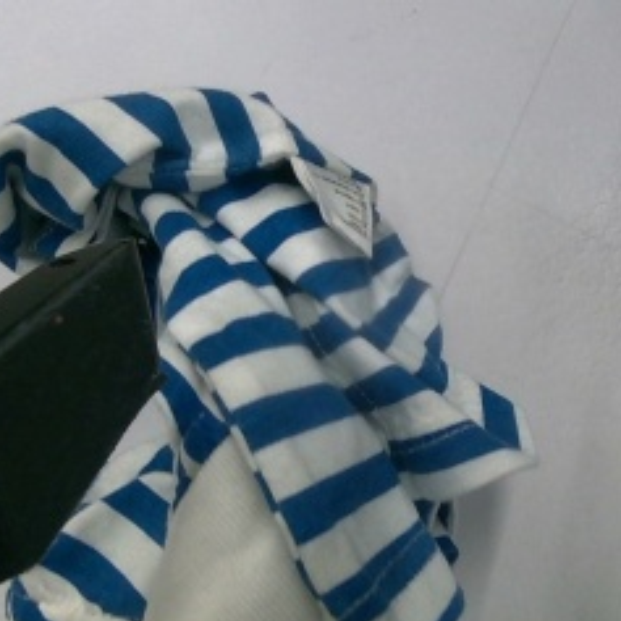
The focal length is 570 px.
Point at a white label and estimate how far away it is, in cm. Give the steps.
Location: (334, 200)
Opposite edges: (290, 160), (373, 224)
Span in pixels = √((373 - 290)² + (224 - 160)²) = 105 px
True span ≈ 2.9 cm
Distance = focal length · true span / span in pixels = 570 · 2.9 / 105 = 15.7 cm
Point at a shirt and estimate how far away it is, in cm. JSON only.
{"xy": [289, 344], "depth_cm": 12.5}
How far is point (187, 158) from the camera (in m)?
0.145
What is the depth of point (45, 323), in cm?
6.4
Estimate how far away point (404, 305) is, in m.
0.185
